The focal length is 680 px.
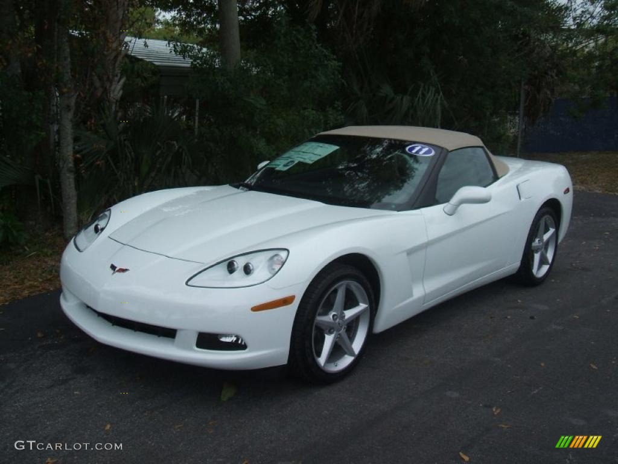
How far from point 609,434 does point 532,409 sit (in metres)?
0.40

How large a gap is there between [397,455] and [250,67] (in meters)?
5.54

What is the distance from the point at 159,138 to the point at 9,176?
160 centimetres

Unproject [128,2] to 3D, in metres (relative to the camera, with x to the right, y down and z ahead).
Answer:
(-1.92, -2.45, 7.25)

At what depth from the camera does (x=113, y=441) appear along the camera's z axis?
10.7ft

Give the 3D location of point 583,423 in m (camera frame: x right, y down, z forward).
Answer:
(1.42, 0.99, 3.50)

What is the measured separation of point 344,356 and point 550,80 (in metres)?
14.1

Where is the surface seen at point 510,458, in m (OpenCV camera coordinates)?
(0.94, 1.06, 3.18)

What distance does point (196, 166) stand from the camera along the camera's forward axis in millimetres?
7656

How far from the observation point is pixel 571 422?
352 centimetres

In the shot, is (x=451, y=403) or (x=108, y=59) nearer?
(x=451, y=403)

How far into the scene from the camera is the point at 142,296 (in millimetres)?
3516

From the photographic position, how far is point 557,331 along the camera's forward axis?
4.85 meters

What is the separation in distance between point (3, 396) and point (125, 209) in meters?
1.45

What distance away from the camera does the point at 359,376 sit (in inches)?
159

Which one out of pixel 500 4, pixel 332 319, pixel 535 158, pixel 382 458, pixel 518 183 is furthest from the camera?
pixel 535 158

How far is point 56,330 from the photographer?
4660 millimetres

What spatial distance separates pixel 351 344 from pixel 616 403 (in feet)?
4.90

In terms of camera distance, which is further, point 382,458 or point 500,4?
point 500,4

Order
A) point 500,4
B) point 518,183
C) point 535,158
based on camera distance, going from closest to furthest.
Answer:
1. point 518,183
2. point 500,4
3. point 535,158

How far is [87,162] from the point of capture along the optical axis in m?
7.05

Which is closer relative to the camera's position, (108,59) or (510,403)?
(510,403)

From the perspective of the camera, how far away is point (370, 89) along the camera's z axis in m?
11.1
